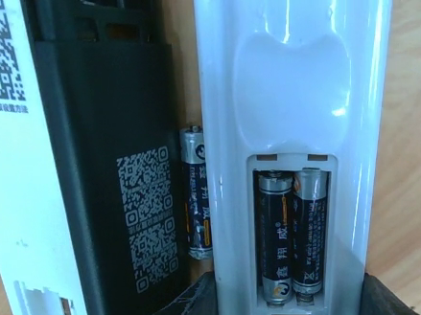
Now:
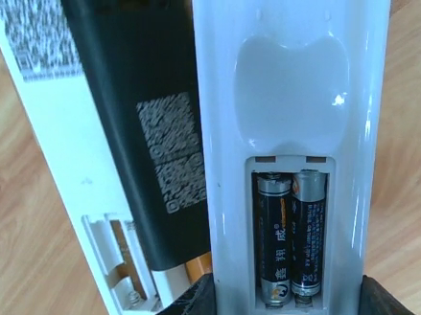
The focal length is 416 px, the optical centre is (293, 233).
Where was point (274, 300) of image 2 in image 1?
moved
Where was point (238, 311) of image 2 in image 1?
moved
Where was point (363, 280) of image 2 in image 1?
on the gripper
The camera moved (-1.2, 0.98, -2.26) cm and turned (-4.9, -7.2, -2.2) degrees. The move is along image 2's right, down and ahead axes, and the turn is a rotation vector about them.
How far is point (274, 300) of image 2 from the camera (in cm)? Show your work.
In image 1: it moved, so can't triangulate
Depth ≈ 13.2 cm
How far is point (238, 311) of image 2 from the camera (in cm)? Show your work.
In image 1: it moved, so can't triangulate
Depth ≈ 13.3 cm
